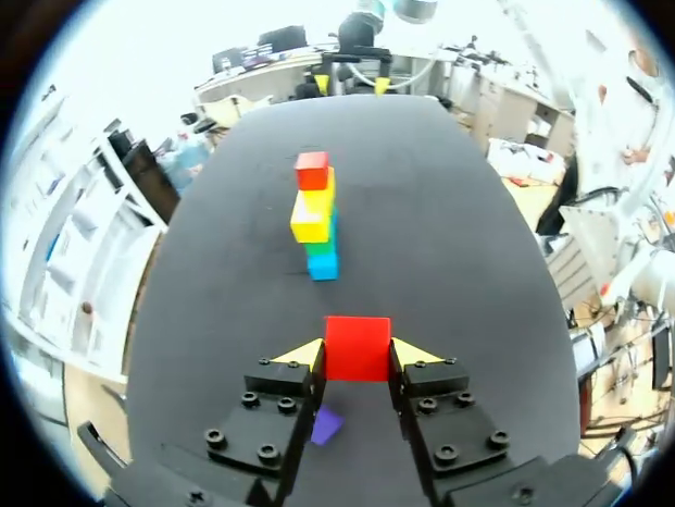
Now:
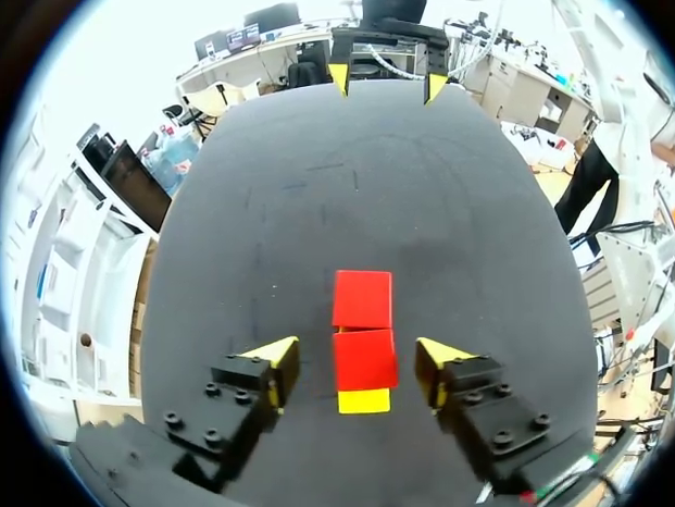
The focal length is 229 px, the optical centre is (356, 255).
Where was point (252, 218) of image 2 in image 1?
[259, 175]
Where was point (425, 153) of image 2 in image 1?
[388, 139]
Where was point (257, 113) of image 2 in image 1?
[268, 116]
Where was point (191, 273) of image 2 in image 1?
[209, 208]
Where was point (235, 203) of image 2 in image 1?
[248, 168]
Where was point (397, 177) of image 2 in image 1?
[363, 152]
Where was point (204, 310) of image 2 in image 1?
[214, 228]
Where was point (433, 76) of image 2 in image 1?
[379, 79]
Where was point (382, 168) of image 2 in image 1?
[353, 147]
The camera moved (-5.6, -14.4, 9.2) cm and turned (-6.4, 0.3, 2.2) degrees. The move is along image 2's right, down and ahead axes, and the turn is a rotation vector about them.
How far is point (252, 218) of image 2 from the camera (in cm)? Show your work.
Match in image 1: (259, 175)
Lens distortion: too large to triangulate
Depth ≈ 29.5 cm
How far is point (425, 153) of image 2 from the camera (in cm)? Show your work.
Match in image 1: (388, 139)
Lens distortion: too large to triangulate
Depth ≈ 33.9 cm
